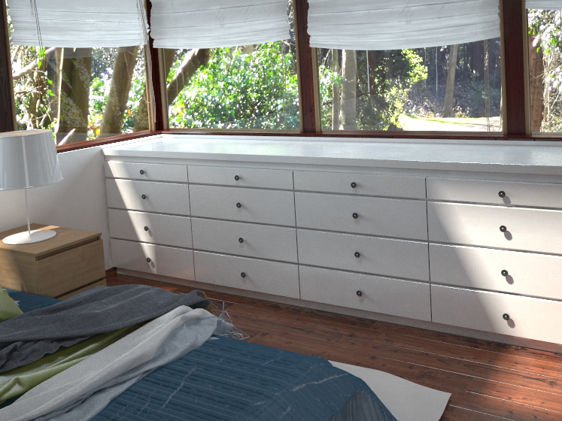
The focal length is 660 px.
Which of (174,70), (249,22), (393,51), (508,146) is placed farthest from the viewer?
(174,70)

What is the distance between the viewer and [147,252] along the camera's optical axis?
4.46m

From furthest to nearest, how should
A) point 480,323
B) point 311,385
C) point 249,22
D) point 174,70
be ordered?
point 174,70 → point 249,22 → point 480,323 → point 311,385

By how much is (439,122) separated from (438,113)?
59 mm

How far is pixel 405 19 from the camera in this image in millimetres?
3740

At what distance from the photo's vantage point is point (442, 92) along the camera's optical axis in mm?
3837

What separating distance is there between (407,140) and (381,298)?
960mm

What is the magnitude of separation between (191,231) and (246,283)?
1.61 ft

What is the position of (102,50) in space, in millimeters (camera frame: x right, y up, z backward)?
(-1274, 1134, -4588)

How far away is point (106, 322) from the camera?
2.72 m

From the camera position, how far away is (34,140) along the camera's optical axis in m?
3.50

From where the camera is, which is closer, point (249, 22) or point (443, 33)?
point (443, 33)

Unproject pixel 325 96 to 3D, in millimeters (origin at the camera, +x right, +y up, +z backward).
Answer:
(293, 748, -4269)

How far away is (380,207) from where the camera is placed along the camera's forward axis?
11.3ft

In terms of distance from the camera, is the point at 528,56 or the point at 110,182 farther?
the point at 110,182

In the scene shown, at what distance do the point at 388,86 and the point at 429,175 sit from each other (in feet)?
3.14

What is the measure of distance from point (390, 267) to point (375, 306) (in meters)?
0.24

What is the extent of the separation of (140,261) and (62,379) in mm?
2095

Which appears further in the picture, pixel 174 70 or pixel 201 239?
pixel 174 70

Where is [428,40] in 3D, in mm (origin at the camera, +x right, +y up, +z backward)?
(861, 987, -3715)

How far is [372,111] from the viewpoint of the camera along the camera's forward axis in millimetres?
4112

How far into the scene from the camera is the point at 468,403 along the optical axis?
2.79 meters

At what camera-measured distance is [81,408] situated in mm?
2297
